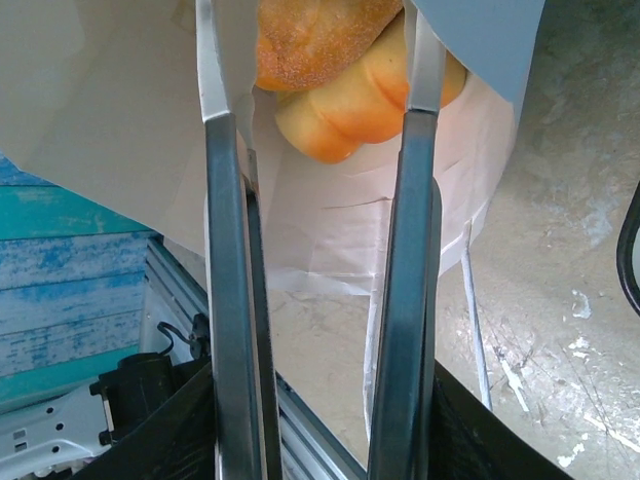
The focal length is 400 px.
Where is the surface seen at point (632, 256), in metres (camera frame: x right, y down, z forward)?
(0.138, 0.007, 0.177)

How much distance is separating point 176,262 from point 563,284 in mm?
535

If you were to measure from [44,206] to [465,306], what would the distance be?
589 millimetres

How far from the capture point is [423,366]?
0.252 ft

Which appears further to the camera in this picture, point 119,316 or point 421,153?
point 119,316

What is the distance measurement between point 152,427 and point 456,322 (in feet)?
0.773

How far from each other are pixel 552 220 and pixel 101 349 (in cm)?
76.5

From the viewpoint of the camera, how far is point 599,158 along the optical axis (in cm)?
19.9

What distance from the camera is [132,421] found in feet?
1.268

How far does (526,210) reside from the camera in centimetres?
22.7

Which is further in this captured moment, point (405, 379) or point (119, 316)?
point (119, 316)

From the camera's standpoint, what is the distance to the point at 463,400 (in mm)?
69

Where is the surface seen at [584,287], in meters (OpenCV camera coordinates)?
(0.137, 0.025, 0.209)

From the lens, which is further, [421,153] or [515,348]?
[515,348]

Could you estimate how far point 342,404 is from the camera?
354mm

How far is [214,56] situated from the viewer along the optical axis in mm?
87

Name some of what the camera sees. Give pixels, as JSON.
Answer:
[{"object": "fake bread", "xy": [334, 38]}]

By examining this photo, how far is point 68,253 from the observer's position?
0.622 m
